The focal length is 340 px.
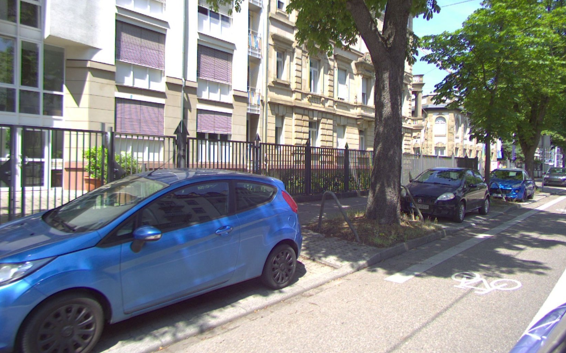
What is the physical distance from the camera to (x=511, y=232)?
8276 millimetres

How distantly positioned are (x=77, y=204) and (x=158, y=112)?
1179cm

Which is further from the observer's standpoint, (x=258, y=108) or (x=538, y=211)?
(x=258, y=108)

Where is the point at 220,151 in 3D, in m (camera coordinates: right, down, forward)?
(-3.14, -1.21, 16.98)

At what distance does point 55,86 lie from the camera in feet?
48.0

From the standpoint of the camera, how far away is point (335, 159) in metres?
24.0

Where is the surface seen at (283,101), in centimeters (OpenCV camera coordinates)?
(4, -422, 1987)

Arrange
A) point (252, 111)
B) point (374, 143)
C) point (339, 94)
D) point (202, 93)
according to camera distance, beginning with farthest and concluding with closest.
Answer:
1. point (339, 94)
2. point (252, 111)
3. point (202, 93)
4. point (374, 143)

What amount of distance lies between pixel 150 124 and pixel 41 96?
13.9ft

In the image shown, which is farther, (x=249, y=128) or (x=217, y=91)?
(x=249, y=128)

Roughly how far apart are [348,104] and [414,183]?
15.3 m

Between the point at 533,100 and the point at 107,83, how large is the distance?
74.8 feet

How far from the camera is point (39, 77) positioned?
11.6 m

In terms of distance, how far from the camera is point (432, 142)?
41.6 metres

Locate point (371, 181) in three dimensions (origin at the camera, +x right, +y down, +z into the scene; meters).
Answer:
(2.01, 0.11, 8.01)

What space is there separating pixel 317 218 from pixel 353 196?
585 centimetres

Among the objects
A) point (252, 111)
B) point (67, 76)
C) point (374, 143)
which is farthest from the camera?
point (252, 111)

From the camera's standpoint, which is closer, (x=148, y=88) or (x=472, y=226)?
(x=472, y=226)

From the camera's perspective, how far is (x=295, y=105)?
2064 centimetres

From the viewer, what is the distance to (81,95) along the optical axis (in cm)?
1220

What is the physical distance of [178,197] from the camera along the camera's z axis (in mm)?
4830

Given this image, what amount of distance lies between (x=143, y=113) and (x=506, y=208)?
14295mm

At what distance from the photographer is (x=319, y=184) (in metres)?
16.0
